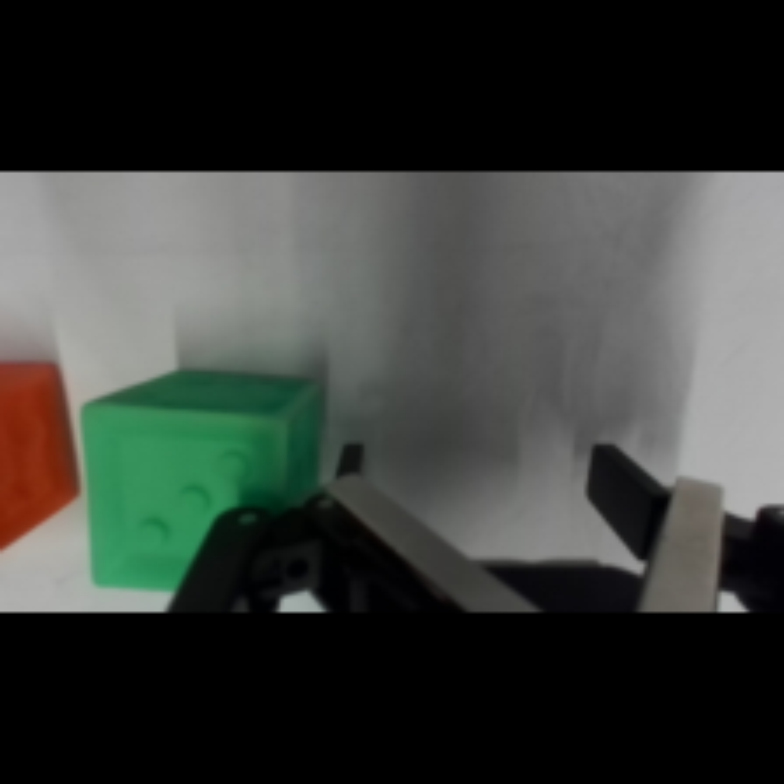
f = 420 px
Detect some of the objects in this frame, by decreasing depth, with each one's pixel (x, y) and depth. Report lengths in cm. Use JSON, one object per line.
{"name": "red block", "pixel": [36, 446], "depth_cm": 13.8}
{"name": "green block", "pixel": [166, 456], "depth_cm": 11.1}

